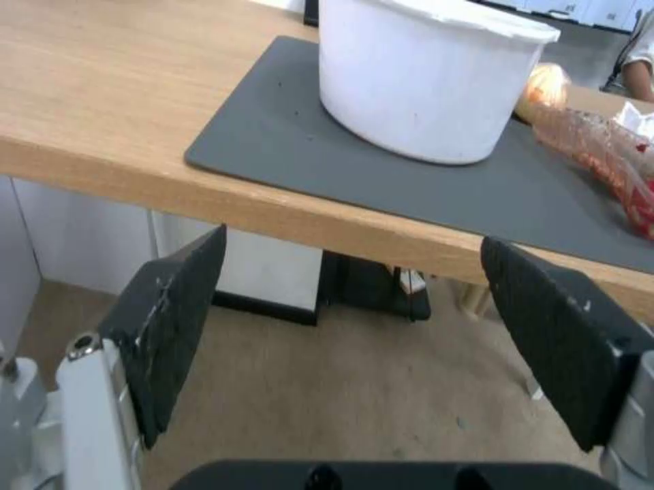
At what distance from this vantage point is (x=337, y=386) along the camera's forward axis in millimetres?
1068

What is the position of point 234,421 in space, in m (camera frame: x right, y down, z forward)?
(-0.264, 0.376, 0.953)

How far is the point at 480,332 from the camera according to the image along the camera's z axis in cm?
134.4

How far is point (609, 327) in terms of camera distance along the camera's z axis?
3.08 inches

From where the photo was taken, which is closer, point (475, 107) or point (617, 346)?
point (617, 346)

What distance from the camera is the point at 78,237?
1054 millimetres

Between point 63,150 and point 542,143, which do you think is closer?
point 63,150

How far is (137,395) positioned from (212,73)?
1.214ft

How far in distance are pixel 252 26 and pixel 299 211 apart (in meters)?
0.438

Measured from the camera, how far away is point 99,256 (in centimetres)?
108.1

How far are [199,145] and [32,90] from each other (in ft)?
0.532

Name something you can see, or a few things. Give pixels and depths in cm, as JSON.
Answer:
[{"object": "bowl", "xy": [422, 88], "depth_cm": 27.2}]

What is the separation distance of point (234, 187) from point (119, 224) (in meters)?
0.967

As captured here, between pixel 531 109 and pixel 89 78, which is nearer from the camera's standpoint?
pixel 89 78

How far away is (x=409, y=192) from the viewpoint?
10.68 inches

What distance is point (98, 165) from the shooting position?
250 millimetres

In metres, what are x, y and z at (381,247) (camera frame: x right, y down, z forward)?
(0.041, 0.000, 0.249)

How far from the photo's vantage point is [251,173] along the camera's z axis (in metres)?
0.253
